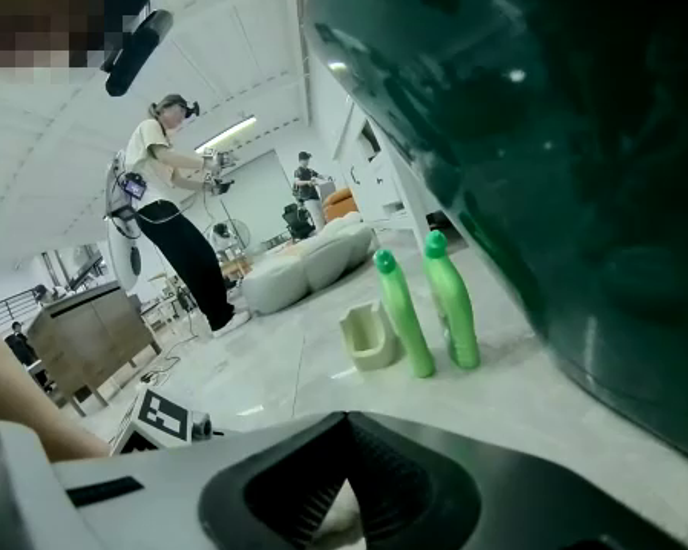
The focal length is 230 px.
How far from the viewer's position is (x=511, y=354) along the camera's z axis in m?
0.31

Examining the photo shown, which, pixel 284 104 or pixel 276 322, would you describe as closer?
pixel 276 322

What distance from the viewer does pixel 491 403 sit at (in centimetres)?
25.4

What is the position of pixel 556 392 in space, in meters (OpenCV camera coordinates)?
(0.279, 0.151, 0.210)

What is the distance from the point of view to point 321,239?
116.0 cm

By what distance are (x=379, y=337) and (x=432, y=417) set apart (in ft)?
0.63

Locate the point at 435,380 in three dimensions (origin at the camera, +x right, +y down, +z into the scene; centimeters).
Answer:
(15.4, 17.7, 34.6)

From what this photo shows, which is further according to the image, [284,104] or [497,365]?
[284,104]

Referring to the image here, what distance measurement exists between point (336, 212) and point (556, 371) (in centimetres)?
296.1

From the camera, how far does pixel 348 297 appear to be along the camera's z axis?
3.110ft

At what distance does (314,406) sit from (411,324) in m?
0.26

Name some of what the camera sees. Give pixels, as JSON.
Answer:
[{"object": "tub wall", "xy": [598, 124]}]

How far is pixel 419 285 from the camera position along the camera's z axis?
745 mm

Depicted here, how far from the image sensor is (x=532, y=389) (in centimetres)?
23.6

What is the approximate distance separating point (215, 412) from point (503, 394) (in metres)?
0.67

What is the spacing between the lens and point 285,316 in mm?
1080

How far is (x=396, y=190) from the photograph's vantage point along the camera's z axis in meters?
0.92

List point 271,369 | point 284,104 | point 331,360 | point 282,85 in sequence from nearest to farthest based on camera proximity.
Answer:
point 331,360, point 271,369, point 282,85, point 284,104
